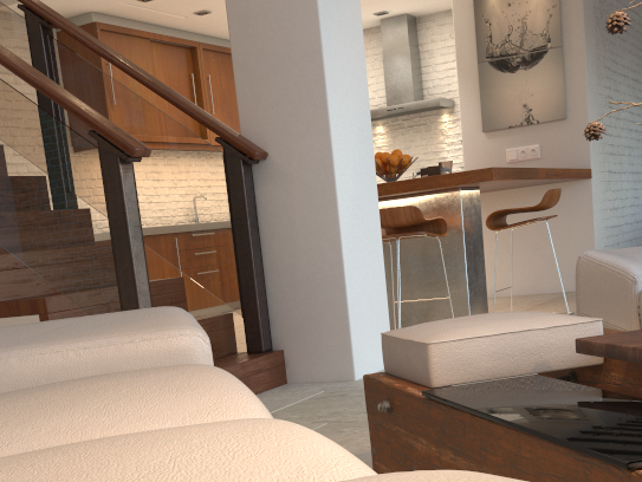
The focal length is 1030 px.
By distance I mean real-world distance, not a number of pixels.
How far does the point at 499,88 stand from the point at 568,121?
0.60 m

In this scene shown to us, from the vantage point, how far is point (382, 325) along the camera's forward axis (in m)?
4.94

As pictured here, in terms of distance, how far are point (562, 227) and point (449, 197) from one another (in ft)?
6.94

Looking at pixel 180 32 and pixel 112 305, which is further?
pixel 180 32

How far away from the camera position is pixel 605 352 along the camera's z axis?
1.99m

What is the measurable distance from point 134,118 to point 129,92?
118 mm

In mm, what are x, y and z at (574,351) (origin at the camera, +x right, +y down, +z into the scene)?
(549, 241, 2274)

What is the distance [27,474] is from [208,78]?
10300mm

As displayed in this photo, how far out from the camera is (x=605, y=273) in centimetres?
286

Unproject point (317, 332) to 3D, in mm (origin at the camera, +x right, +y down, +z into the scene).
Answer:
(-15, 411, 4693)

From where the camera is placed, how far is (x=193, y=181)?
4871mm

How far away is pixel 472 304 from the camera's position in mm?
6619

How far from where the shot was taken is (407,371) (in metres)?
2.35

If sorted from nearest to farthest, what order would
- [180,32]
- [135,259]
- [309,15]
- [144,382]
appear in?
[144,382] → [135,259] → [309,15] → [180,32]

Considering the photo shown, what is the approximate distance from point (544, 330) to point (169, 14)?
8361 mm

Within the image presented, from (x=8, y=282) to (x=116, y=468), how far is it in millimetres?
3439

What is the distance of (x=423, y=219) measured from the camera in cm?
618

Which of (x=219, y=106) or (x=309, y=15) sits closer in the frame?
(x=309, y=15)

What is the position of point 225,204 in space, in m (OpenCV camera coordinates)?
(-0.44, -0.16, 4.80)

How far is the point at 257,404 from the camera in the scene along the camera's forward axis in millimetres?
1581

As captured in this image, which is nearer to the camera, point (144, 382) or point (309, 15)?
point (144, 382)

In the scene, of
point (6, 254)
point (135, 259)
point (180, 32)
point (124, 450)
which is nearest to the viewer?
point (124, 450)

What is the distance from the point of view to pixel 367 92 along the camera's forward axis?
4999mm
